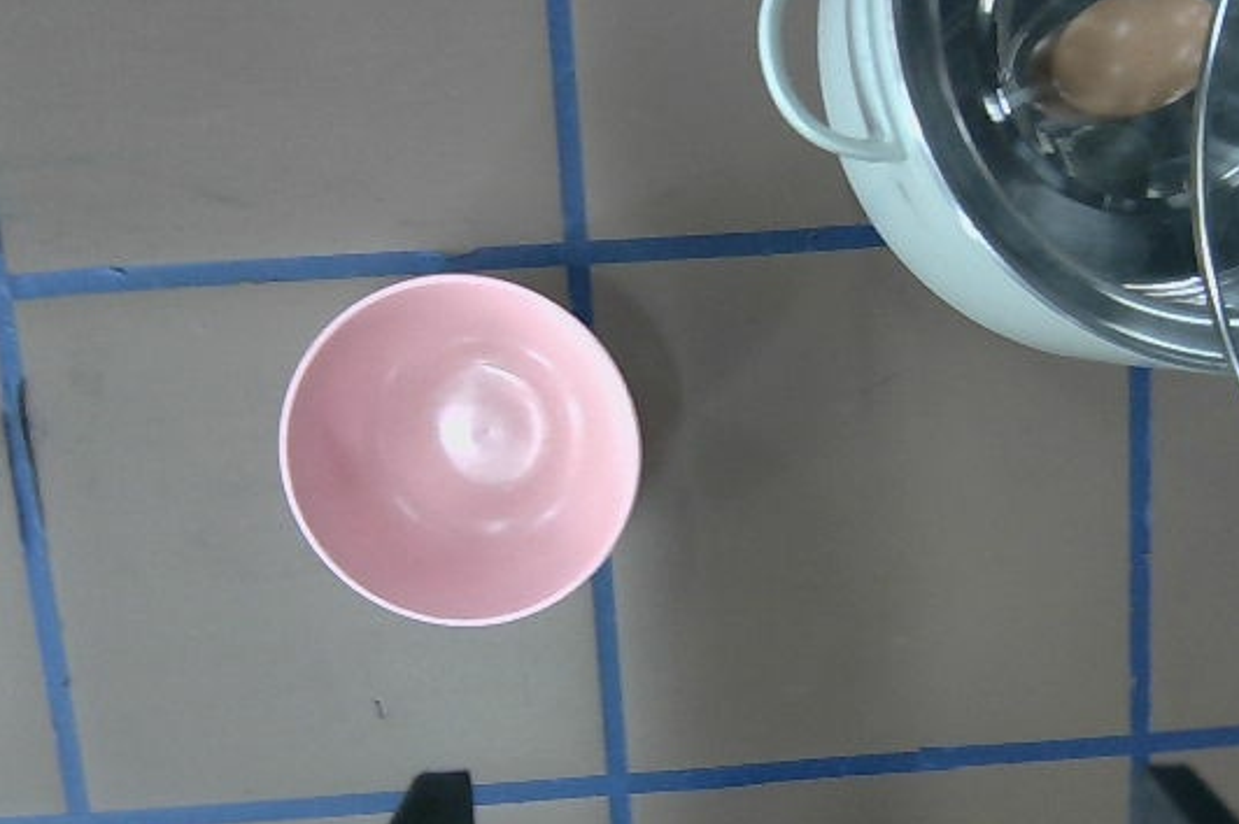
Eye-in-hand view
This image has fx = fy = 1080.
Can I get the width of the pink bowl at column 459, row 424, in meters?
0.134

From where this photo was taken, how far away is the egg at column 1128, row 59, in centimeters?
37.6

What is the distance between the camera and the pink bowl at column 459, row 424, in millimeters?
448

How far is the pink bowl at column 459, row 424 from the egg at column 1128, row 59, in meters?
0.291

